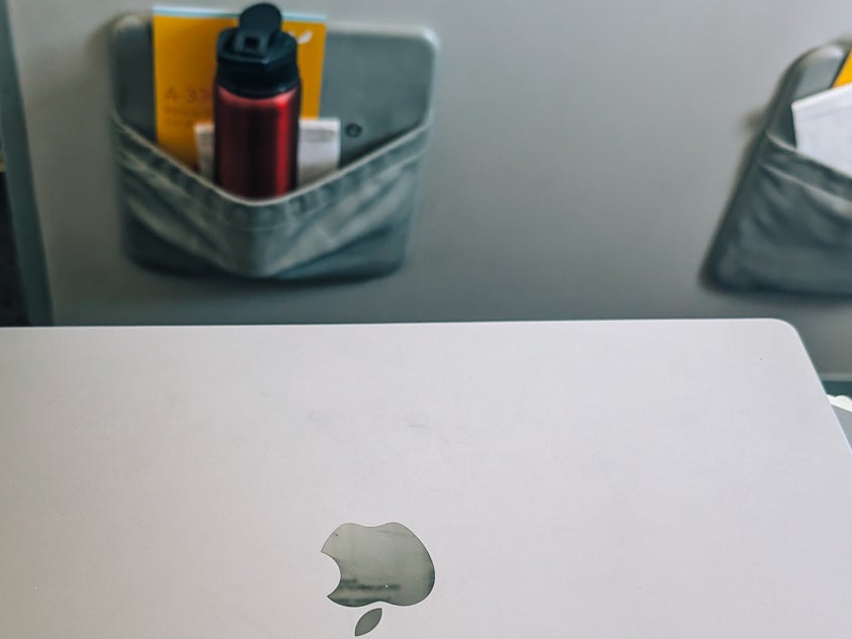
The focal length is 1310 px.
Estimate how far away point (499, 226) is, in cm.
140.8
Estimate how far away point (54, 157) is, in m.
1.33
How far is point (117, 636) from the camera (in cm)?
75.7
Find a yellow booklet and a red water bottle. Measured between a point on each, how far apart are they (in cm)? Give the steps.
Yellow booklet: pixel (198, 71), depth ≈ 122.4 cm
Red water bottle: pixel (257, 105), depth ≈ 116.7 cm
Gap in the image plane ≈ 7.5 cm
Depth gap = 122.4 - 116.7 = 5.7 cm
Total distance = √(gap in the image plane² + depth gap²) = √(7.5² + 5.7²) = 9.4 cm
